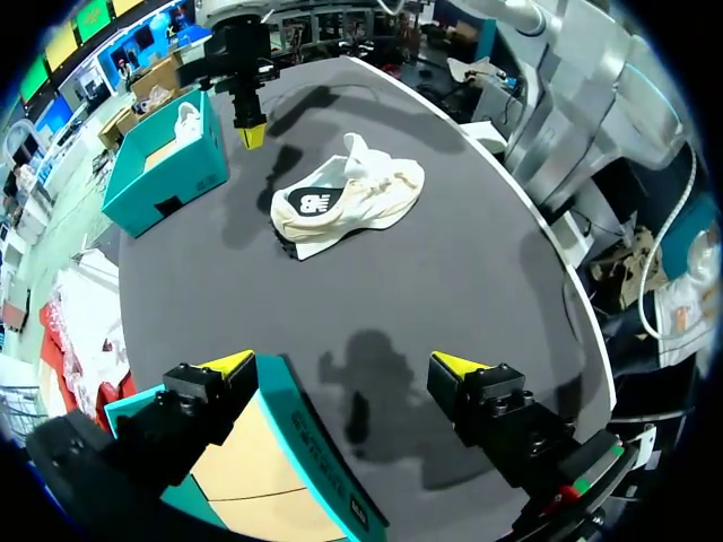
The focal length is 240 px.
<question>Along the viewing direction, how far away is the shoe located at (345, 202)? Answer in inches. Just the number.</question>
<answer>12.9</answer>
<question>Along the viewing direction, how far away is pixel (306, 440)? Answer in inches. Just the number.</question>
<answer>8.8</answer>
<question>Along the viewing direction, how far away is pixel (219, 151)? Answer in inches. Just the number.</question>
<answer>18.3</answer>
